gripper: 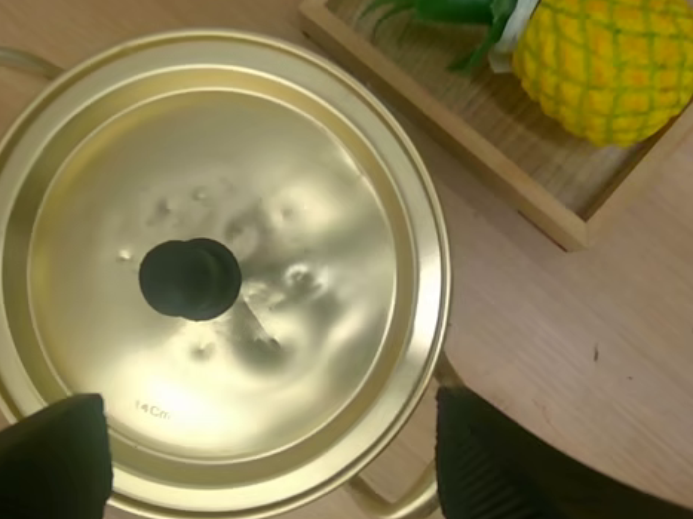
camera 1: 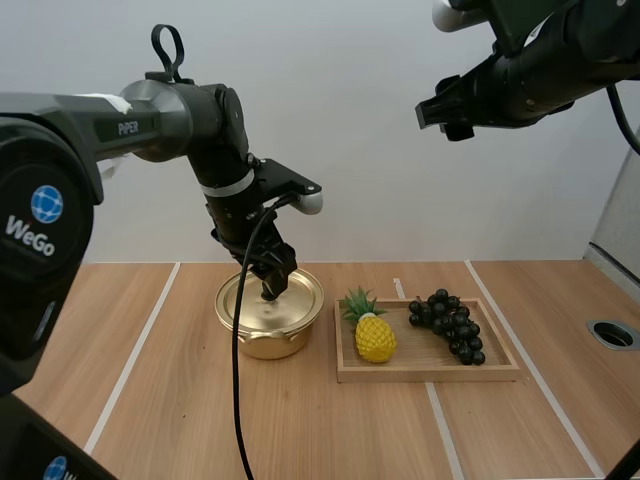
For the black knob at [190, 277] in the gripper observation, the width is 0.03 m.
